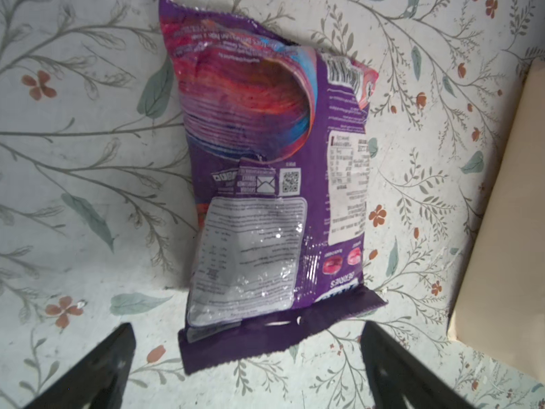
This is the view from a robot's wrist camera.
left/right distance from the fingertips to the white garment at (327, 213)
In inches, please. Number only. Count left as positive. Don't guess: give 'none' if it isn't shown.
none
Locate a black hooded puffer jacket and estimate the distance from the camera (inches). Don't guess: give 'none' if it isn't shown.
none
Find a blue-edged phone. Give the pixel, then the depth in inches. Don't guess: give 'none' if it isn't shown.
none
